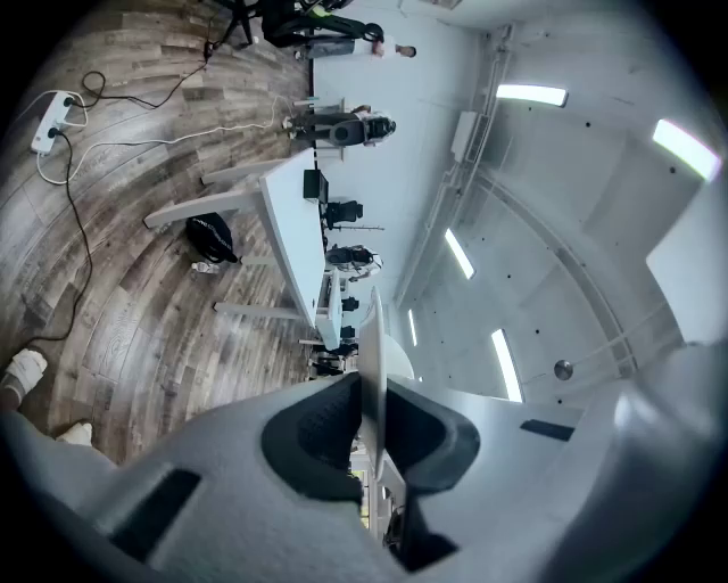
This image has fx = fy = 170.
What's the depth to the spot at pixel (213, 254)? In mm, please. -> Roughly 847 mm from the viewpoint.
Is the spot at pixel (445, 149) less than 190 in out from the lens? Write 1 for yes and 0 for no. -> 1
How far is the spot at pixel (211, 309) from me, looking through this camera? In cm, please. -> 96.3 cm from the camera.
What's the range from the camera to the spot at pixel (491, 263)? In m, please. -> The camera is 2.882 m from the spot at pixel (491, 263).
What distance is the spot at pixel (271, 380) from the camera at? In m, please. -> I'd estimate 1.800 m.
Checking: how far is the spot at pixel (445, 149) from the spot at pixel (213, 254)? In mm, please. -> Somewhere around 4197 mm.
